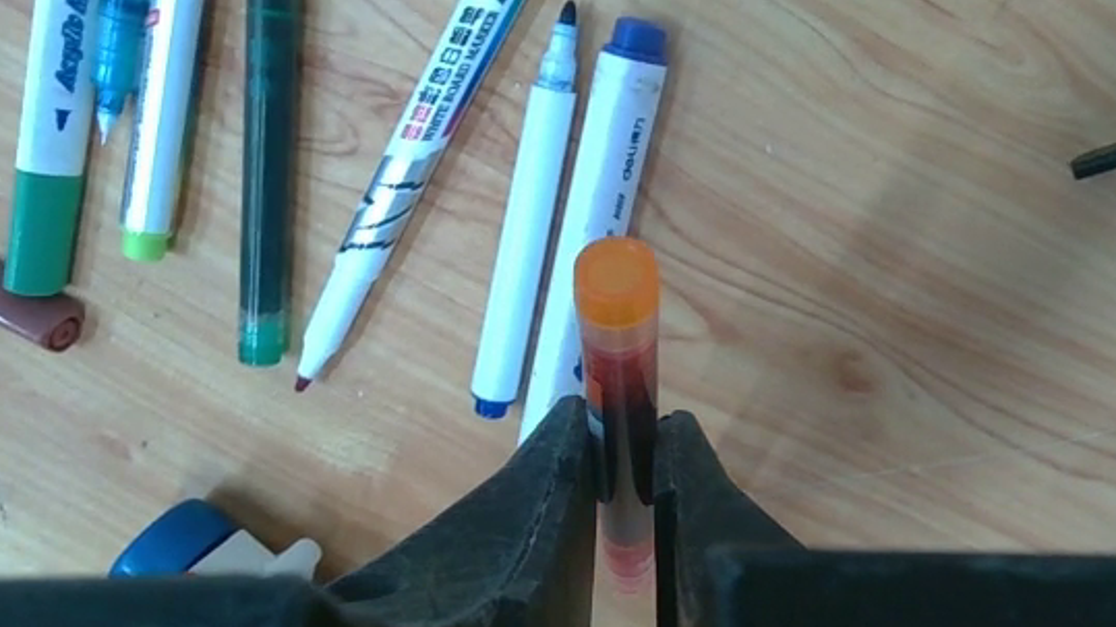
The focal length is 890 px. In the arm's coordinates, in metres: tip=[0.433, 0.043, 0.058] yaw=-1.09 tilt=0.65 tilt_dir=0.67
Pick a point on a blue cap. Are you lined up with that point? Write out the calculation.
Blue cap: pixel (191, 528)
Going straight down, the gripper lands at: (663, 356)
Offset right in the picture ≈ -0.110 m
Offset up in the picture ≈ -0.043 m
Picture right, in the arm's axes = (cos(yaw), sin(yaw)) = (cos(-1.09), sin(-1.09)) = (0.462, -0.887)
Picture up, in the arm's axes = (-sin(yaw), cos(yaw)) = (0.887, 0.462)
Move = offset right · picture right + offset up · picture up = -0.110 · (0.462, -0.887) + (-0.043) · (0.887, 0.462) = (-0.089, 0.078) m
Target = tip + move = (0.433, 0.043) + (-0.089, 0.078) = (0.344, 0.121) m
Distance to move = √((-0.089)² + 0.078²) = 0.118 m
Lined up (within 0.02 m)? 0.118 ≥ 0.02, so no
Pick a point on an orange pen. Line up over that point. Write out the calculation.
Orange pen: pixel (613, 270)
Going straight down, the gripper lands at: (663, 356)
Offset right in the picture ≈ 0.005 m (measured in the arm's xy plane; from this camera angle, the point appears left of the landing spot)
Offset up in the picture ≈ 0.031 m
Picture right, in the arm's axes = (cos(yaw), sin(yaw)) = (cos(-1.09), sin(-1.09)) = (0.462, -0.887)
Picture up, in the arm's axes = (-sin(yaw), cos(yaw)) = (0.887, 0.462)
Move = offset right · picture right + offset up · picture up = 0.005 · (0.462, -0.887) + 0.031 · (0.887, 0.462) = (0.030, 0.010) m
Target = tip + move = (0.433, 0.043) + (0.030, 0.010) = (0.463, 0.053) m
Distance to move = √(0.030² + 0.010²) = 0.032 m
Lined up before the move (within 0.02 m)? 0.032 ≥ 0.02, so no
